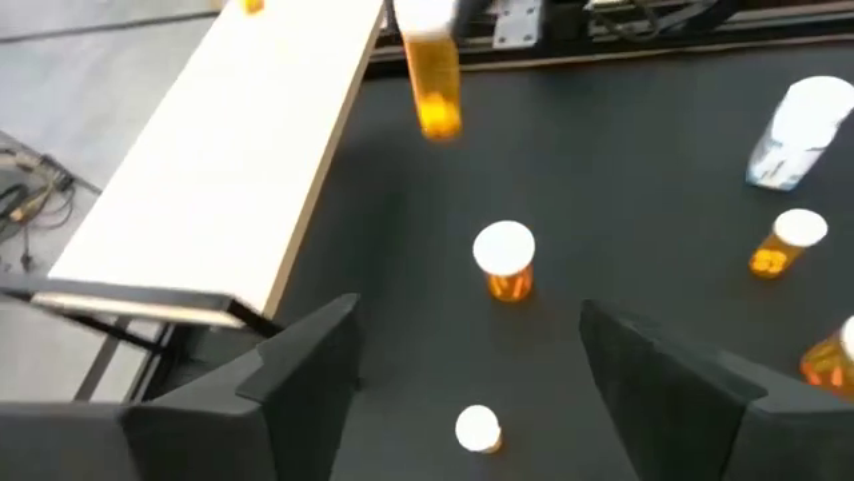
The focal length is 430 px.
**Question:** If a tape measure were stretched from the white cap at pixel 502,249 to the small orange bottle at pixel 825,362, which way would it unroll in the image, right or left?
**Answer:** right

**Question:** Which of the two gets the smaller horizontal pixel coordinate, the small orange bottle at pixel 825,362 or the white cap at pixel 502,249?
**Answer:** the white cap

